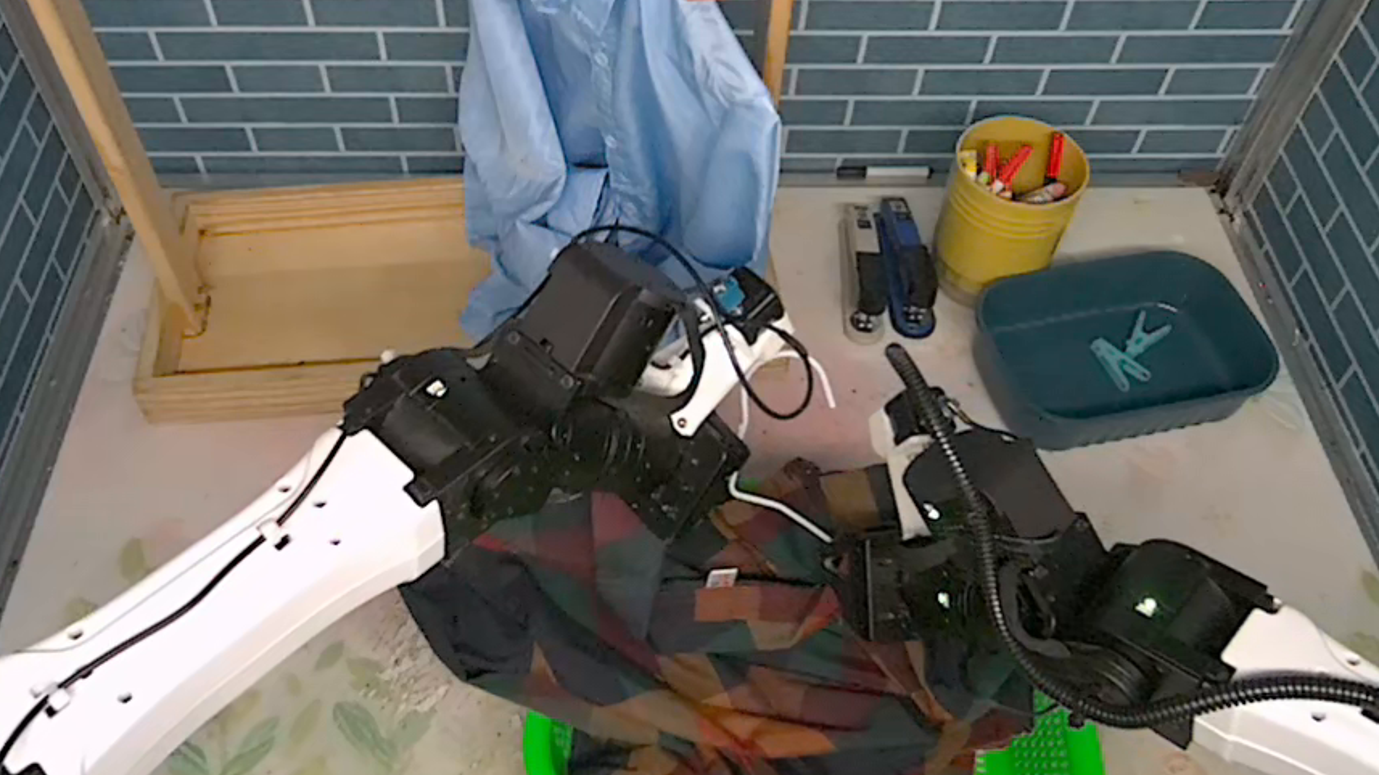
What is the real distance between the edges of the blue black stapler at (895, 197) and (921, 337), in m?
0.146
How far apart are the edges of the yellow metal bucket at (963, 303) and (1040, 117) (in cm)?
18.2
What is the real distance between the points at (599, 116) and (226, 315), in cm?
42.7
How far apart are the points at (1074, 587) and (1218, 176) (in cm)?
83.7
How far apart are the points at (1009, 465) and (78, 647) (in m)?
0.418
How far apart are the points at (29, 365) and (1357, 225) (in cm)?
125.0
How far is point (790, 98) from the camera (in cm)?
119.0
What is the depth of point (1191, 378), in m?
1.077
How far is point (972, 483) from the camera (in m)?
0.580
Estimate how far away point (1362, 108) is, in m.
1.079
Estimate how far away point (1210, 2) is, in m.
1.111
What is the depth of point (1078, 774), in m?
0.771
